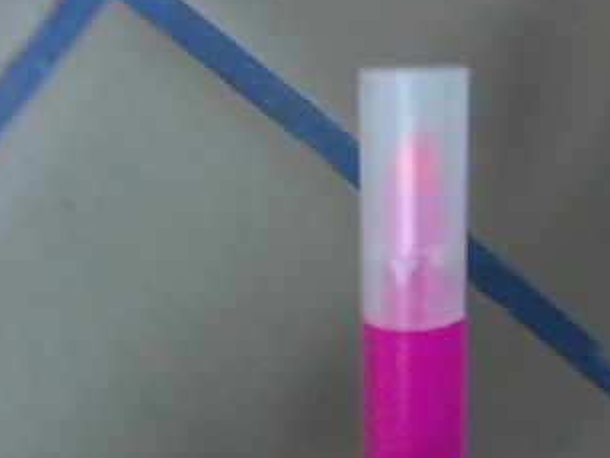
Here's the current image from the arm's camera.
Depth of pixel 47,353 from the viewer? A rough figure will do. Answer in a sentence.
The camera sees pixel 47,353 at a depth of 26 cm.
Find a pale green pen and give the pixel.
I can't tell, because I don't see any pale green pen.
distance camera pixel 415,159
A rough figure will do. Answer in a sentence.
Pixel 415,159 sits 15 cm from the camera.
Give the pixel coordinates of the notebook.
No notebook in view, so I can't say.
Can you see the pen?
yes
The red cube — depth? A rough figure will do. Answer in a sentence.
I can't find the red cube in this picture.
